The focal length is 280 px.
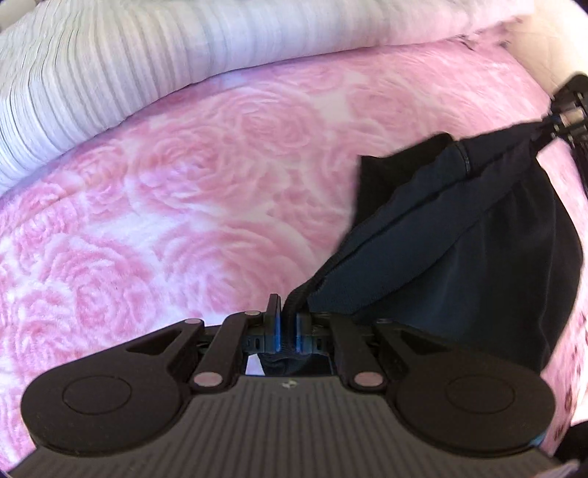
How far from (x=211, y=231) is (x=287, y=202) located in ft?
0.247

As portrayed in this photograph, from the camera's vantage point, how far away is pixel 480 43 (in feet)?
1.783

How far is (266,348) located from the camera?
10.6 cm

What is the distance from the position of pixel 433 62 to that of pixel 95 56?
1.917 ft

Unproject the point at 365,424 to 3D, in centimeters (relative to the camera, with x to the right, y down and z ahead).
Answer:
(1.6, 3.8, 4.7)

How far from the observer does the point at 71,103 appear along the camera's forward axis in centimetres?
19.5

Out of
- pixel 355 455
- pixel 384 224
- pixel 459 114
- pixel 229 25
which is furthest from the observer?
pixel 459 114

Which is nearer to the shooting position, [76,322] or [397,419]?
[397,419]

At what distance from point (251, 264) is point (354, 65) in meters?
0.336

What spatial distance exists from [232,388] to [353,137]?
0.296 meters

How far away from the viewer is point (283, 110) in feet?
0.974

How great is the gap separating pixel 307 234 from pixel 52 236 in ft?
0.909

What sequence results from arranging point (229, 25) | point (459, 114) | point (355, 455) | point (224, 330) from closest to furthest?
point (355, 455) → point (224, 330) → point (229, 25) → point (459, 114)

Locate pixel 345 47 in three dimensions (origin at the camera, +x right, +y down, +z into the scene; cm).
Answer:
(8.3, -28.9, 33.4)

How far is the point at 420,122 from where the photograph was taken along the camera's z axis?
33.1 cm

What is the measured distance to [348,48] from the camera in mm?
342

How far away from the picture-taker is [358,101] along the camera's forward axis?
1.054ft

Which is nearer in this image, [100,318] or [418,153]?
[100,318]

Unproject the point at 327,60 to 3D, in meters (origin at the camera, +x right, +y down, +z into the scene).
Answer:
(0.056, -0.266, 0.343)

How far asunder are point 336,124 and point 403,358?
28.9cm

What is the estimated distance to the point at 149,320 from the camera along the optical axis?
216 millimetres

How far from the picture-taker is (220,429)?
45 mm

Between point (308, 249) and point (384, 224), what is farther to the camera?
point (308, 249)
